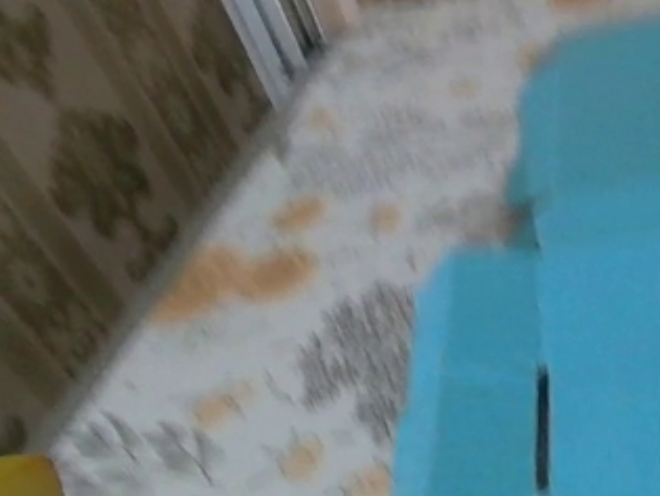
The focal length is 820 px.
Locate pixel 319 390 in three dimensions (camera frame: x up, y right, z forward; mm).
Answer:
(-48, -3, 287)

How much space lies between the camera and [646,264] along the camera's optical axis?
23.6cm

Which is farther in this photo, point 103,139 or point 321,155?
point 103,139

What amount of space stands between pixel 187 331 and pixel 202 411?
47mm

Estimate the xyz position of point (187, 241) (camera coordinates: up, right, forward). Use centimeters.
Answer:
(0.4, -6.7, 41.1)

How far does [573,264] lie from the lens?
0.248 meters

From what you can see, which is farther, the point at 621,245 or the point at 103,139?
the point at 103,139

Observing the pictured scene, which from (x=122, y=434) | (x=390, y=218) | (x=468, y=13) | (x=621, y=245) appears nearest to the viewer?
(x=621, y=245)

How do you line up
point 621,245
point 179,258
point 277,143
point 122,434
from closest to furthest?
point 621,245 < point 122,434 < point 179,258 < point 277,143

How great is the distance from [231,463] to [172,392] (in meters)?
0.049

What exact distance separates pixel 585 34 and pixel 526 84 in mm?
44

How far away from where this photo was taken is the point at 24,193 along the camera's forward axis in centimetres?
40.9

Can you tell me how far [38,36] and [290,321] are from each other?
0.679 feet

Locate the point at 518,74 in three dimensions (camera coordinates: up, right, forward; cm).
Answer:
(8.7, 9.5, 39.8)

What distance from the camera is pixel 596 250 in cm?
24.8

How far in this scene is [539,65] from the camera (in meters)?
0.382

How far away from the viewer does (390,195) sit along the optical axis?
359 mm

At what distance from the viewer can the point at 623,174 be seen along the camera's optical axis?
0.269m

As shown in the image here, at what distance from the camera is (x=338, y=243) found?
1.137ft

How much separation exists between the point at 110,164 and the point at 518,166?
229mm

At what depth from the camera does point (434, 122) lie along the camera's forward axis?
15.44 inches

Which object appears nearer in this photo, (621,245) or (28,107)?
(621,245)

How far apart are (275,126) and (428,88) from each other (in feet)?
0.304
